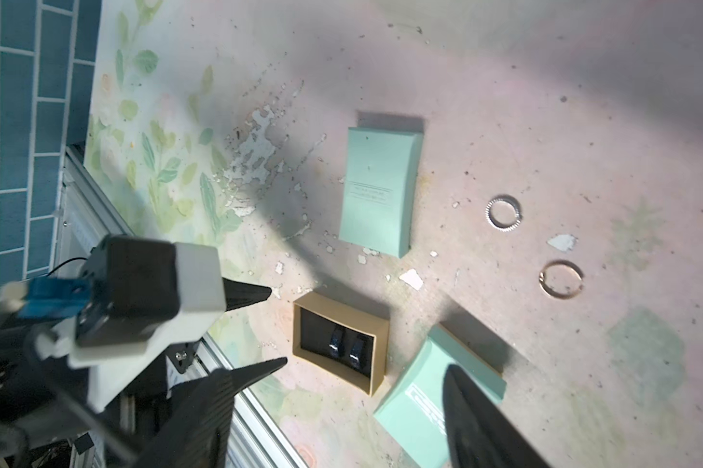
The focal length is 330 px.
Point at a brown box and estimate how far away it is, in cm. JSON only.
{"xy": [334, 311], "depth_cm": 26.3}
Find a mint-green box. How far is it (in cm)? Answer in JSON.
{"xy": [408, 414], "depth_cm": 21.9}
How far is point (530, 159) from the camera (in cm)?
18.9
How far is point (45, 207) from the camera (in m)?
0.578
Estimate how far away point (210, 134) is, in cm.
34.3
